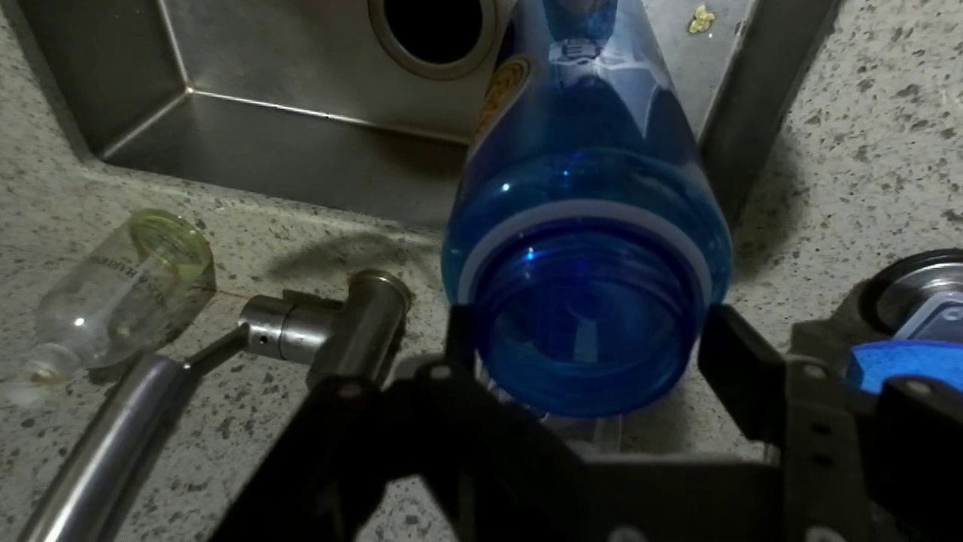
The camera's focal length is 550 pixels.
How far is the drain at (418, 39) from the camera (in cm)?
50.7
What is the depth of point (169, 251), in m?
0.460
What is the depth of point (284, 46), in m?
0.524
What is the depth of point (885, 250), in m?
0.369
